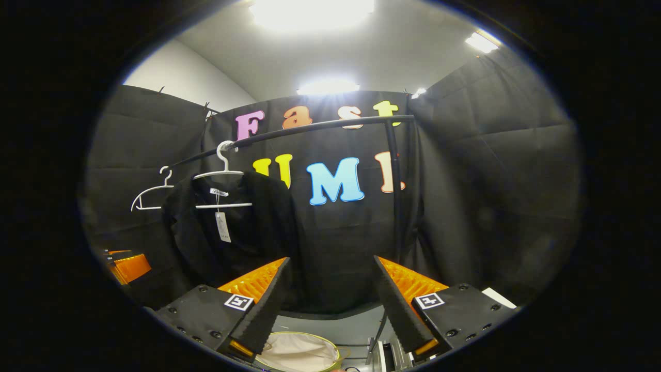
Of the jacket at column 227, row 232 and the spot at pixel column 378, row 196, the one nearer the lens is the jacket at column 227, row 232.
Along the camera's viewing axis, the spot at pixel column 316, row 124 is thirteen inches out.
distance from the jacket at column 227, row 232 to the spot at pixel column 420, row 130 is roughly forty-nine inches
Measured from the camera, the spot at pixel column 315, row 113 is forty-five inches away.
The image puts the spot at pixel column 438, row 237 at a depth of thirty inches.
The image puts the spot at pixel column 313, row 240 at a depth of thirty-eight inches.
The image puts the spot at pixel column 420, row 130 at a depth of thirty-nine inches.
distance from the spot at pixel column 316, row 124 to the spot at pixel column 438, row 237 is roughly thirty-six inches
